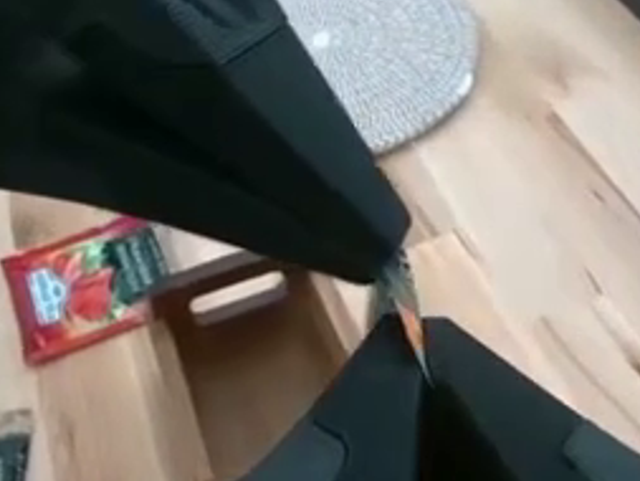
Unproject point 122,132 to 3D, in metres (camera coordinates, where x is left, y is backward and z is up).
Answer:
(0.028, -0.118, 0.016)

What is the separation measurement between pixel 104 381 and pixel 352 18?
10.80 inches

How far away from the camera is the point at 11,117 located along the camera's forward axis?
0.117 m

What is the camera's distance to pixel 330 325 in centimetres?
34.1

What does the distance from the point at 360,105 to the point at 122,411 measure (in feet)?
0.702

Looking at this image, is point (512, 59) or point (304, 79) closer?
point (304, 79)

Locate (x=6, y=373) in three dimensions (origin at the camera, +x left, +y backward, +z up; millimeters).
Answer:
(143, -381, -60)

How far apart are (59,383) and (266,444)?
0.102 metres

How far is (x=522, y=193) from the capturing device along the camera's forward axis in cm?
43.3

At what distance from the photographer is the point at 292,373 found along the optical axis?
36.5cm

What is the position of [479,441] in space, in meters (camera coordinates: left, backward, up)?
(-0.014, -0.074, -0.018)

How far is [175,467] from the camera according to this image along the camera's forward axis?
34.9 cm

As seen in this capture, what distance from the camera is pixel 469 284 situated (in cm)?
39.9

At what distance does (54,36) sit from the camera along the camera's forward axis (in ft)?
0.352

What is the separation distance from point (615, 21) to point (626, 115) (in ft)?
0.286

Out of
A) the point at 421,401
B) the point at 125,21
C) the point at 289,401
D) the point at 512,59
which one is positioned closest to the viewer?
the point at 421,401

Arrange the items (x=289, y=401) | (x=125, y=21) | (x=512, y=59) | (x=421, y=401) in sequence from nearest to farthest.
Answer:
(x=421, y=401) → (x=125, y=21) → (x=289, y=401) → (x=512, y=59)

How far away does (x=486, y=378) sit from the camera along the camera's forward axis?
0.283 ft

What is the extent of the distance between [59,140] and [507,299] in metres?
0.304

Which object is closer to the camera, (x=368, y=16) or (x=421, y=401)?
(x=421, y=401)

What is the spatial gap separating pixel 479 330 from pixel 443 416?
1.000 ft

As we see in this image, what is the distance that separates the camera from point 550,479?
65 millimetres
